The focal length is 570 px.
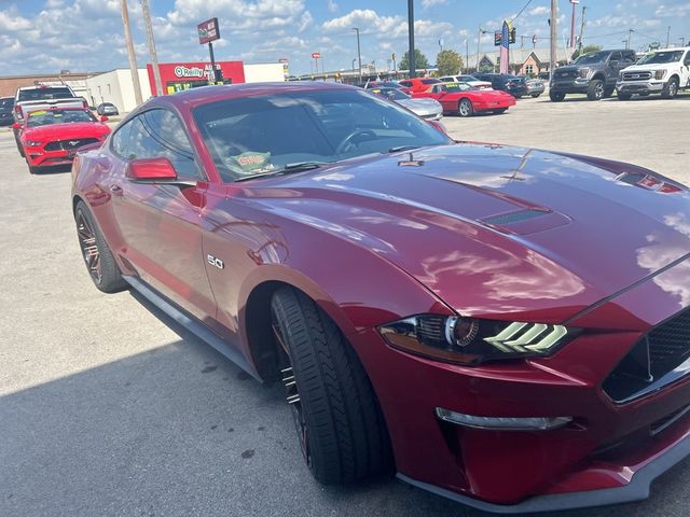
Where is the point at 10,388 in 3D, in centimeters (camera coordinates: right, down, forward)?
(-196, 76, 332)

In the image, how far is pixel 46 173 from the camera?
13.4m

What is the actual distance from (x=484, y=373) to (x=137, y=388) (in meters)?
2.27

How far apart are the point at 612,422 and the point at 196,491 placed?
1.61 meters

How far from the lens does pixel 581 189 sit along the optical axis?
239cm

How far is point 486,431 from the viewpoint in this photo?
1603 millimetres

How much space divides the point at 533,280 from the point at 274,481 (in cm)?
136

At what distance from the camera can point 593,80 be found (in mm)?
23781

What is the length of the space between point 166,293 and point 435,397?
86.3 inches

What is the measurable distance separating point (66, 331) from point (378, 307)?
316 centimetres

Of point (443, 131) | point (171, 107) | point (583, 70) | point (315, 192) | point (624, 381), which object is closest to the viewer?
point (624, 381)

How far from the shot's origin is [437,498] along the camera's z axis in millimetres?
2107

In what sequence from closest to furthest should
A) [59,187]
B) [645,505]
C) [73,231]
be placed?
[645,505]
[73,231]
[59,187]

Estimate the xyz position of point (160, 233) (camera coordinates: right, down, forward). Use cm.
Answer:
(-104, -14, 320)

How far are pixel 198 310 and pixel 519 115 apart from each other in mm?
18959

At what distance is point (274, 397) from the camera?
9.69 feet

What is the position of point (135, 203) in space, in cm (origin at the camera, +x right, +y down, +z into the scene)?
(-129, -34, 349)

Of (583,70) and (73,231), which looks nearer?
(73,231)

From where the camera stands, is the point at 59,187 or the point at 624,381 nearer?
the point at 624,381

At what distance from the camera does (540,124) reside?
1603 cm

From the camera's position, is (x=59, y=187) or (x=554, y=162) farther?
(x=59, y=187)

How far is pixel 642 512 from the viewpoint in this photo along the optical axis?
6.47 ft

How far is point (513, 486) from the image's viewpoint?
1.62 meters
